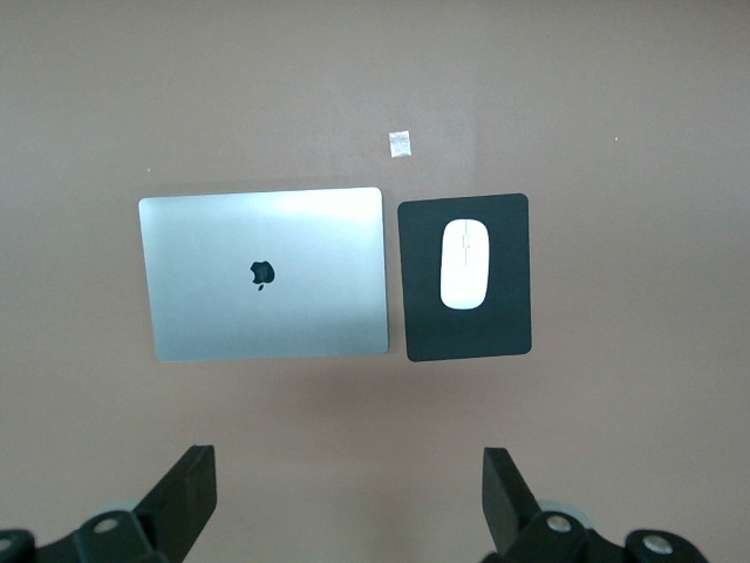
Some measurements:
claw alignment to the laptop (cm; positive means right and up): -13.8, +4.1
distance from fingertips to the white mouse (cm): 43.8
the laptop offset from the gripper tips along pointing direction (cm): 41.4
